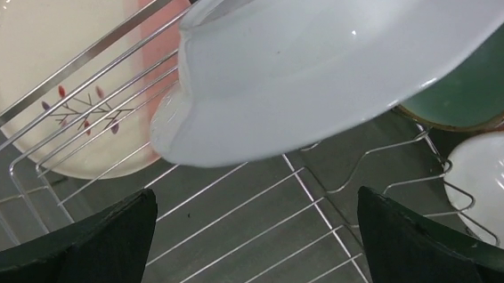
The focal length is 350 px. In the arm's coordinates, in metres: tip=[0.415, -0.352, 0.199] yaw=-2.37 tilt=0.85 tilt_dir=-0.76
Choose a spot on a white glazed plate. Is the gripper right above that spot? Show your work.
White glazed plate: at (492, 168)
Spot straight below the gripper: (266, 167)
Offset right in the picture ≈ 0.189 m
Offset up in the picture ≈ 0.000 m
Picture right, in the arm's axes = (cos(yaw), sin(yaw)) = (cos(-2.37), sin(-2.37)) = (-0.717, -0.697)
Picture up, in the arm's axes = (-sin(yaw), cos(yaw)) = (0.697, -0.717)
Move = offset right × picture right + offset up × picture up = 0.189 × (-0.717, -0.697) + 0.000 × (0.697, -0.717) = (-0.136, -0.132) m
New position = tip + move = (0.415, -0.352) + (-0.136, -0.132) = (0.279, -0.484) m
Distance to move = √((-0.136)² + (-0.132)²) = 0.190 m
Lined up (within 0.02 m)? 0.190 ≥ 0.02, so no
